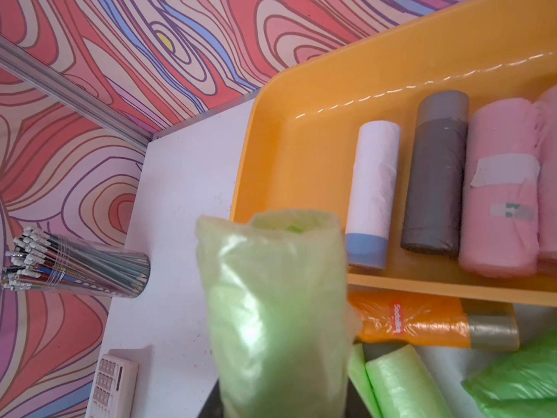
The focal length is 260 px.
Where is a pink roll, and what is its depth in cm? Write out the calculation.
Location: (500, 246)
Edge pixels: (497, 277), (508, 99)
Size in the image = sqrt((508 - 497)^2 + (277 - 99)^2) = 178 px
Actual size ≈ 14.1 cm
Depth = focal length * actual size / size in the image = 260 * 14.1 / 178 = 20.6 cm
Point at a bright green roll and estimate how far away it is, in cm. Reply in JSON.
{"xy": [418, 416], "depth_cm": 19.9}
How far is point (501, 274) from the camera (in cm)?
20.2
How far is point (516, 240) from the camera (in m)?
0.20
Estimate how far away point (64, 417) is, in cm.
51.0
